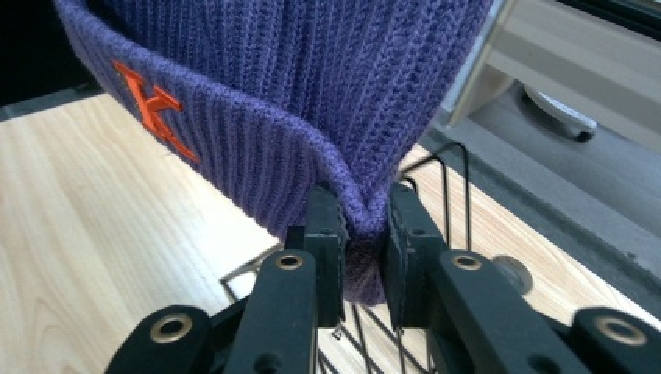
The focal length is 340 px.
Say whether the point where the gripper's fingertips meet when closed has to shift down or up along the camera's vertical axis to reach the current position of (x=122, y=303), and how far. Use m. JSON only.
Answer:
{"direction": "down", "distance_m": 0.100}

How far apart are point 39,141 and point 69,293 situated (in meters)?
0.232

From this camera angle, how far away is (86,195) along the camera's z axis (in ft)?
1.246

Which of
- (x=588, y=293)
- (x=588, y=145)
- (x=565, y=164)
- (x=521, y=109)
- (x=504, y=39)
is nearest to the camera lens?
(x=588, y=293)

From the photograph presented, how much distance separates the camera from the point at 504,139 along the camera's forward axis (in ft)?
4.962

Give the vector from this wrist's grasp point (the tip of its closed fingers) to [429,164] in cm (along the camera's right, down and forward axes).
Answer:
(13.1, -3.8, 36.5)

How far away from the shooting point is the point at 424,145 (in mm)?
1433

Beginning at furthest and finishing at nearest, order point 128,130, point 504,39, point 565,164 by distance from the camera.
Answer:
1. point 565,164
2. point 504,39
3. point 128,130

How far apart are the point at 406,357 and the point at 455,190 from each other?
0.230 meters

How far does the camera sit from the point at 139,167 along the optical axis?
16.35 inches

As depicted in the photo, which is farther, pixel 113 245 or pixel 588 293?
pixel 588 293

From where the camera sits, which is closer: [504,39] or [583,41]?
[583,41]

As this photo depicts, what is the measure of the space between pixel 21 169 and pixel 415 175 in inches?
18.95

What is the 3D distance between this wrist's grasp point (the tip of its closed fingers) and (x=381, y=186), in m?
0.030

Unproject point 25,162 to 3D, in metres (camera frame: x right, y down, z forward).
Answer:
(-0.362, -0.028, 0.400)

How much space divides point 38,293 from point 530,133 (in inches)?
69.93

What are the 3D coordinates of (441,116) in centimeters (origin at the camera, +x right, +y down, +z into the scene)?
(50.9, -32.1, 153.9)

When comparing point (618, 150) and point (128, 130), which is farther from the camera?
point (618, 150)

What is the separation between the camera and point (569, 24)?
105.7 centimetres

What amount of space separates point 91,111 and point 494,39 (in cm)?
130.2

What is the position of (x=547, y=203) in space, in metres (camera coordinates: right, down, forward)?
(0.832, 0.064, 1.285)

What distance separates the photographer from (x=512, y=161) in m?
1.423

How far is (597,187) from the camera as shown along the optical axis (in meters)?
1.374

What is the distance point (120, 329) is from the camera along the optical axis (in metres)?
0.294

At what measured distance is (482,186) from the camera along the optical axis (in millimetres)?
1312

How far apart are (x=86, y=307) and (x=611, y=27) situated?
1.359 meters

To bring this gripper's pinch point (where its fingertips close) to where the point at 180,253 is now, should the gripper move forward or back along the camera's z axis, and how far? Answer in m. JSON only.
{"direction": "forward", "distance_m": 0.235}
